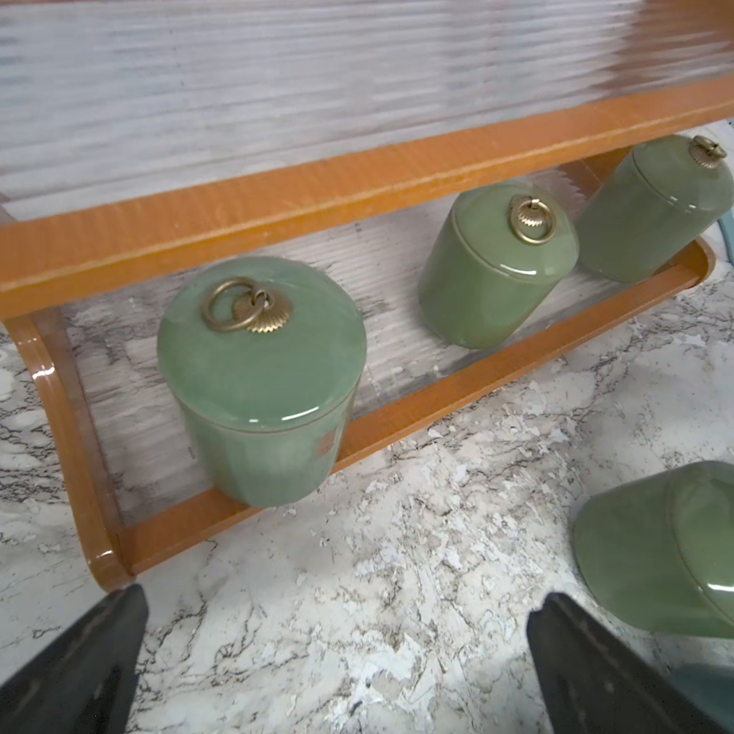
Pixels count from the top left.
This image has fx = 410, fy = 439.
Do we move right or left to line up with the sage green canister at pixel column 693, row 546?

The answer is right.

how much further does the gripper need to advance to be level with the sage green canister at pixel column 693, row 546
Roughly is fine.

3 inches from the fingertips.

